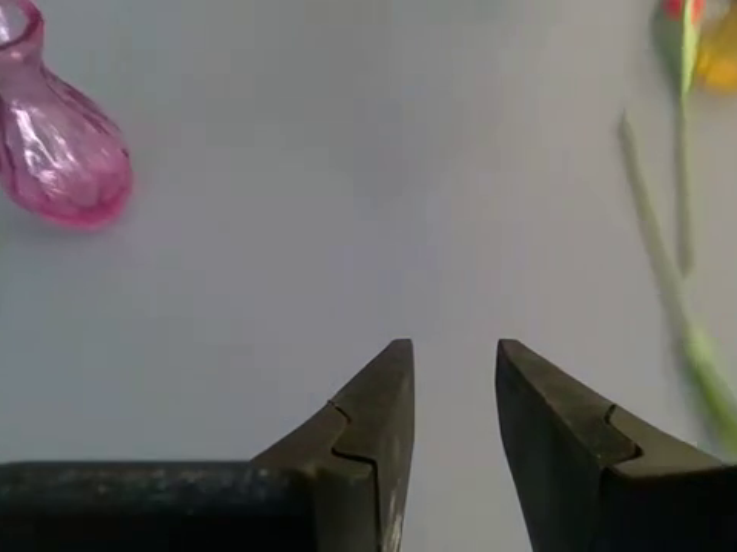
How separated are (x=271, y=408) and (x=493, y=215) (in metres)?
0.189

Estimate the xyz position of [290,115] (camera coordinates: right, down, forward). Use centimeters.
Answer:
(-5.3, -11.1, 35.0)

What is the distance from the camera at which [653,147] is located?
389mm

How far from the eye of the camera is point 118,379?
25.1 cm

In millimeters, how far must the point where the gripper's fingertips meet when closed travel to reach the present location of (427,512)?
161

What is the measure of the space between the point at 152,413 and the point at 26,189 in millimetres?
120

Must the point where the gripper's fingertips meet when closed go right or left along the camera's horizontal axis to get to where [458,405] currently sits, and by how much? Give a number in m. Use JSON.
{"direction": "right", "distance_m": 0.029}

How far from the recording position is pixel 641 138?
15.49 inches

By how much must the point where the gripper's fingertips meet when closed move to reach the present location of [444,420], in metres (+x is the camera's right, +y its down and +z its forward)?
(0.021, 0.058, 0.153)

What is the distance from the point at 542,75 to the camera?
1.357 feet

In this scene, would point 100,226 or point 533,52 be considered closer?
point 100,226

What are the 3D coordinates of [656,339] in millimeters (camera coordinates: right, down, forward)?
(183, 41, 301)

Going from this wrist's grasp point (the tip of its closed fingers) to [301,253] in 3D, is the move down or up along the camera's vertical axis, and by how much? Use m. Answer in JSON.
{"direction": "up", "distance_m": 0.032}

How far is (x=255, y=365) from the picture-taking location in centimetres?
26.3

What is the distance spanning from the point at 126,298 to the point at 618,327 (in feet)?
0.941

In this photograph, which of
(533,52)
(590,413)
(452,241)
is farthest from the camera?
(533,52)

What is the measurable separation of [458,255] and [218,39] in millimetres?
242

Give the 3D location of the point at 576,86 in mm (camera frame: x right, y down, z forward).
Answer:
(179, -163, 413)

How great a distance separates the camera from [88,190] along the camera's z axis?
10.12 inches

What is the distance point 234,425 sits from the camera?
0.247m

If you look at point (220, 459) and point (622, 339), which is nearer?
point (220, 459)

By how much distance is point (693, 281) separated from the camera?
32.7cm

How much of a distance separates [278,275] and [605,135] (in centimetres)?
28.6

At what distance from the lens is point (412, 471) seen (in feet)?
0.808

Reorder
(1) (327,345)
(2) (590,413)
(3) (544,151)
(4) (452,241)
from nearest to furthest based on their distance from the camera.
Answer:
(2) (590,413)
(1) (327,345)
(4) (452,241)
(3) (544,151)

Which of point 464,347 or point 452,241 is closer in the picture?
point 464,347

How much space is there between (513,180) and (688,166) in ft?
0.532
